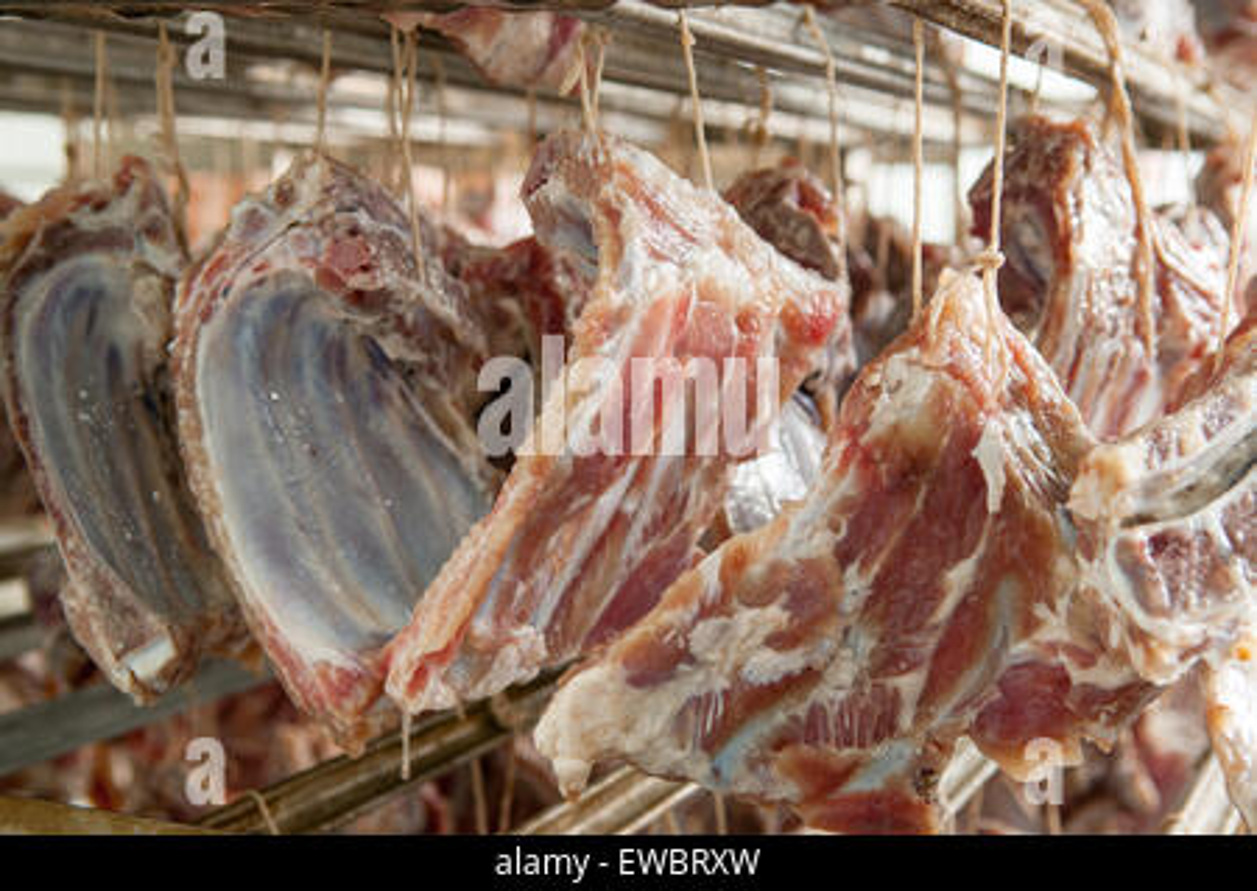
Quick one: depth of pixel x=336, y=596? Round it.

About 44 in.

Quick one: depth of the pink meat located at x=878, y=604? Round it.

About 41 in.

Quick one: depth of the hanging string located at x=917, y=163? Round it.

About 39 in.

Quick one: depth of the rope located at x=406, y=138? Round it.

About 43 in.

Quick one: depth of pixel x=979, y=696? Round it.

About 41 in.

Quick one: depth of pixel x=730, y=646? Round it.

About 40 in.

